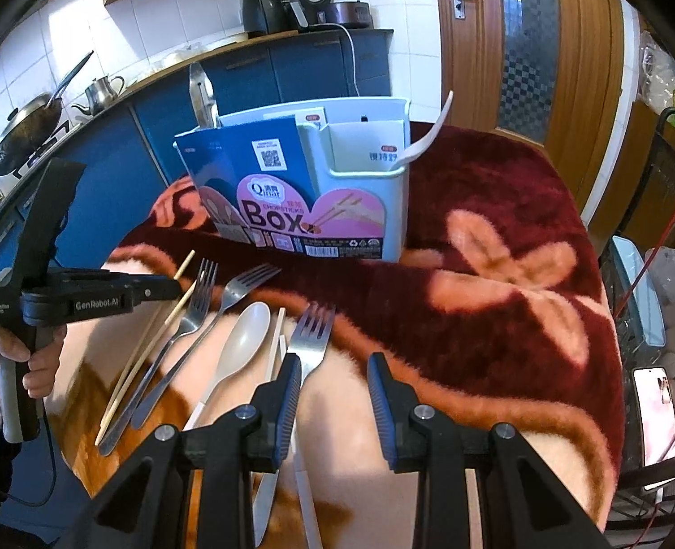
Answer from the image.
The z-distance from the camera to the point at column 556, row 381 is 12.9 centimeters.
The point at column 379, row 516 is at a depth of 10.1 centimeters.
Measured in 3D, the distance from the point at column 514, row 167 to the point at column 480, row 369 is 28.9 centimeters.
The camera sees the point at column 514, row 167 at a depth of 29.1 centimeters.
Looking through the camera, the point at column 542, row 286 is about 19.4 centimeters away.
The depth at the point at column 163, row 392 is 16.1 centimeters.
From the camera's viewpoint, the closer of the point at column 480, row 369 and the point at column 495, row 114 is the point at column 480, row 369.
